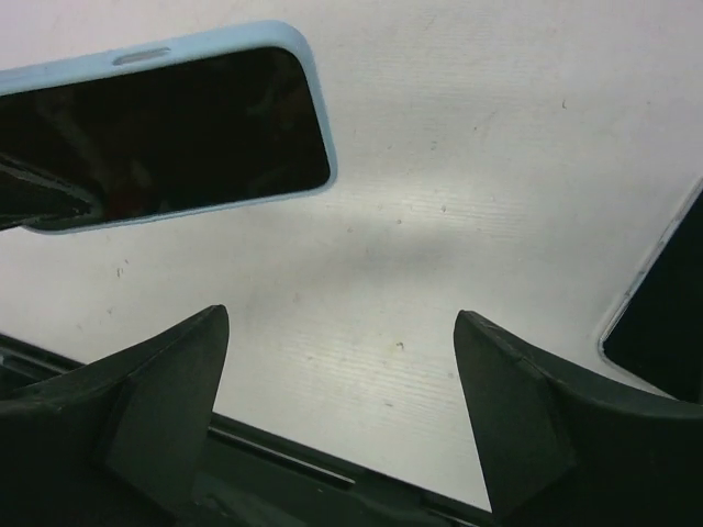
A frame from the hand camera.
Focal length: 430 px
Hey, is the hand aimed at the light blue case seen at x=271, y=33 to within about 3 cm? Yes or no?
no
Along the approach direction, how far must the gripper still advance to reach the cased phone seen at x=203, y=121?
Still 5.3 cm.
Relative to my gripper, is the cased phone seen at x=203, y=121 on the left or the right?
Easy: left.
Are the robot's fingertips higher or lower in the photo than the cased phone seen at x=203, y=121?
The robot's fingertips are lower in the photo.
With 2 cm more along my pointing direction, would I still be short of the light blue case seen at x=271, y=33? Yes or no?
yes
